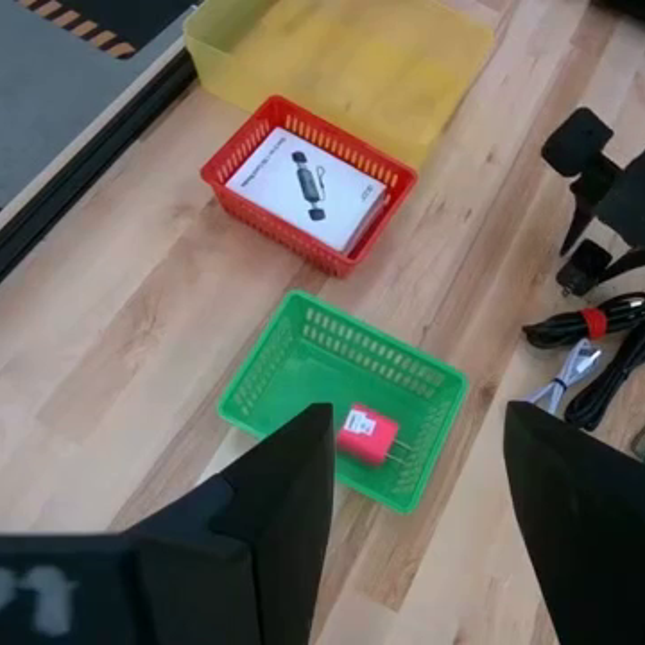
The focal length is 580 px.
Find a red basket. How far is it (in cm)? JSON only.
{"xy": [280, 115], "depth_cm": 52.5}
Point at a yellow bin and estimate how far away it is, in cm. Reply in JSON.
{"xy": [375, 61], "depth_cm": 63.1}
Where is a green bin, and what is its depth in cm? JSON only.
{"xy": [323, 359], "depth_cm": 48.3}
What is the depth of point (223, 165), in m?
0.488
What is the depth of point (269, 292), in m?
0.501
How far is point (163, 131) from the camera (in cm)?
55.1
